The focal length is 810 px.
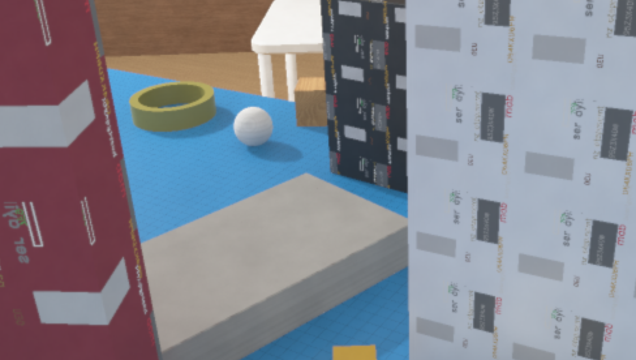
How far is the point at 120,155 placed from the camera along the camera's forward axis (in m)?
0.398

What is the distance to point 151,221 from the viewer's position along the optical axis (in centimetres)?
70.8

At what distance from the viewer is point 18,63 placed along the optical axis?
32.6 centimetres

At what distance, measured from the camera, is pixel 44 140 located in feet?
1.117

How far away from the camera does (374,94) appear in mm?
704

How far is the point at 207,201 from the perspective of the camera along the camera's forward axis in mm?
735

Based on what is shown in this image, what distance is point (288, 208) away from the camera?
0.636m

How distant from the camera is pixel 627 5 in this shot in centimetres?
34.7

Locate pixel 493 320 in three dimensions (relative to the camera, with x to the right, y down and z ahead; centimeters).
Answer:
(9.7, 7.7, 44.8)

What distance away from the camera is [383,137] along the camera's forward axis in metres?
0.716
